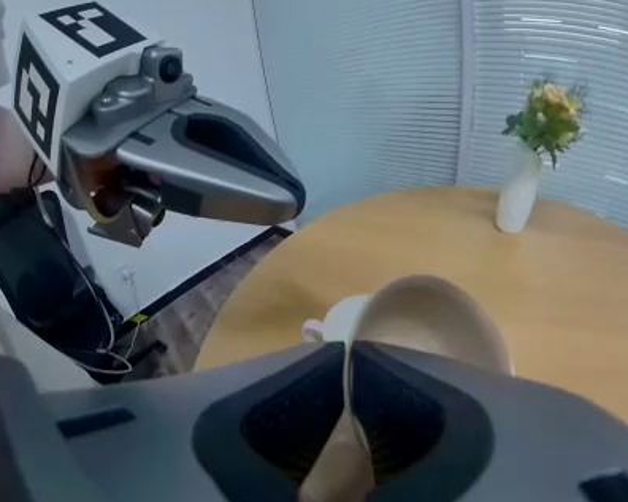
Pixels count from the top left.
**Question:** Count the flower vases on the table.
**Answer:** There is one flower vase on the table.

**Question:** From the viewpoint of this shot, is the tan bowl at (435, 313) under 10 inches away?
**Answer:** Yes

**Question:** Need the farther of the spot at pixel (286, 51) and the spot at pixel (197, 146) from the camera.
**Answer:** The spot at pixel (286, 51)

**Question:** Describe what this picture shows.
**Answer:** A gripper holds a tan, bowl-like object over a round wooden table with a white cup-like item and a vase of flowers, while another gripper with black-and-white markers is visible at the upper left.

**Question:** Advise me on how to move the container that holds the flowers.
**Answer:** Grip it gently around its body and keep it upright so that it doesn't tip over or spill.

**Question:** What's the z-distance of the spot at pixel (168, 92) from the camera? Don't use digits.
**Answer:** Five inches

